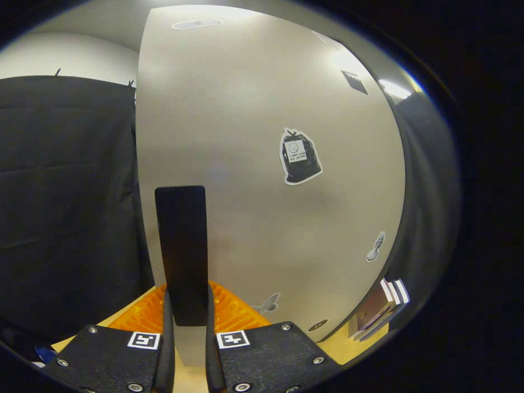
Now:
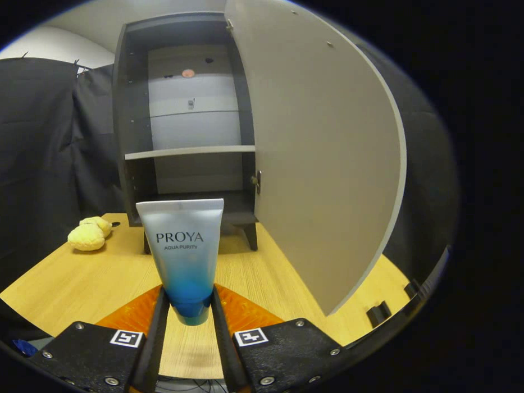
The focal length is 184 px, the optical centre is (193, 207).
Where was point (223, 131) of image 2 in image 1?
hidden
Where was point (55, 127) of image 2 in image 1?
[113, 171]
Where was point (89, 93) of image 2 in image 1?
hidden
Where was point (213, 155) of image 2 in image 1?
hidden
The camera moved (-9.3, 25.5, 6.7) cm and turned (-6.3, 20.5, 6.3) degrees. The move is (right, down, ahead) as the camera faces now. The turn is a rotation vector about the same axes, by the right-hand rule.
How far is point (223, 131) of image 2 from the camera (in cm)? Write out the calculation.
Match in image 1: hidden, so can't triangulate
Depth ≈ 62.2 cm
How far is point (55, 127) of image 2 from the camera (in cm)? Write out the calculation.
Match in image 1: (113, 171)
Lens distortion: too large to triangulate
Depth ≈ 79.0 cm
